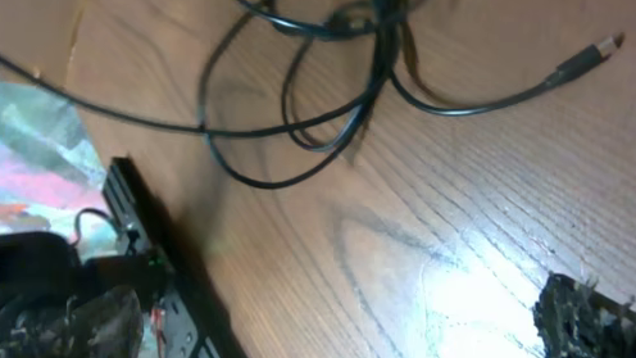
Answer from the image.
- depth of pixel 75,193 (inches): 38.5
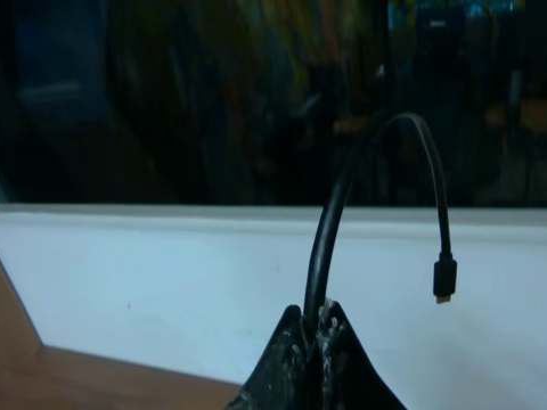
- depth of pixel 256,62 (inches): 23.9
